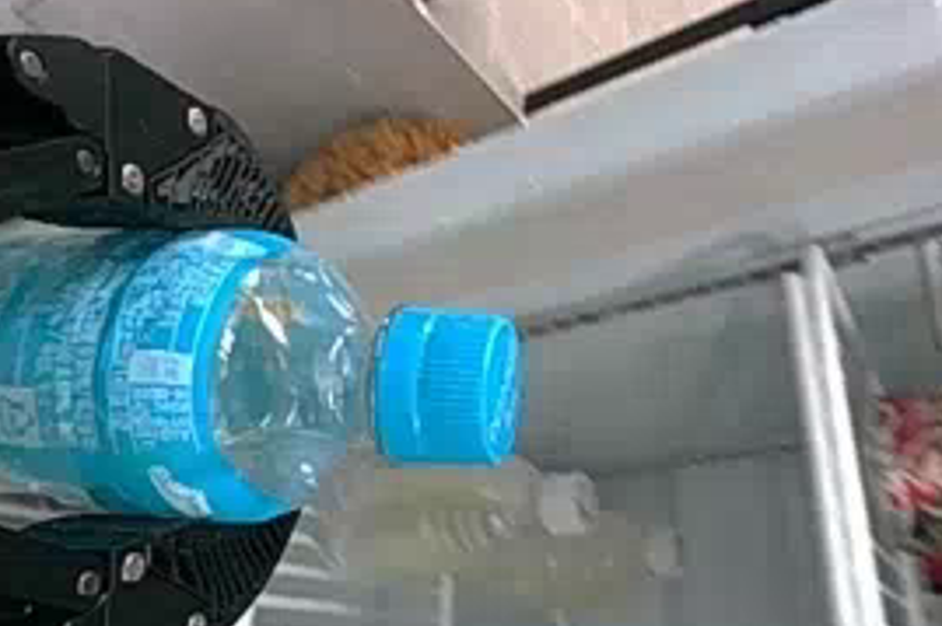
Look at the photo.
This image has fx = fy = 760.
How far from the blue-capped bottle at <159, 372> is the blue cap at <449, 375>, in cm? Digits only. 5.1
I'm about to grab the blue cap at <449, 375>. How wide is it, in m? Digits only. 0.031
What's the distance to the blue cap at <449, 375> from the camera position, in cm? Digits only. 14.7
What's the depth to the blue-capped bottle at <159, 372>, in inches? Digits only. 5.2
